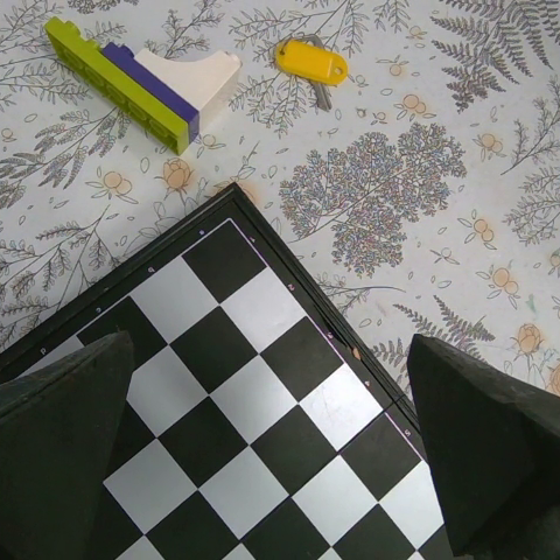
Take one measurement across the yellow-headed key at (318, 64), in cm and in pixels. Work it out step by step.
Real span: about 4.9 cm
Edge pixels: (275, 50), (346, 74)
Apparent span = sqrt((346 - 275)^2 + (74 - 50)^2) = 75 px
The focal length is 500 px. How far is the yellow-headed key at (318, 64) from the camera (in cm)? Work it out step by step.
Distance from the camera = focal length * real span / apparent span = 500 * 4.9 / 75 = 32.7 cm
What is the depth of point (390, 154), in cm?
33.2
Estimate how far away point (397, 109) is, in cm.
33.6
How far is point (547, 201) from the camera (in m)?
0.345
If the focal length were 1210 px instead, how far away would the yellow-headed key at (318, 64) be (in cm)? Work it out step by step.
Distance from the camera = focal length * real span / apparent span = 1210 * 4.9 / 75 = 79.1 cm
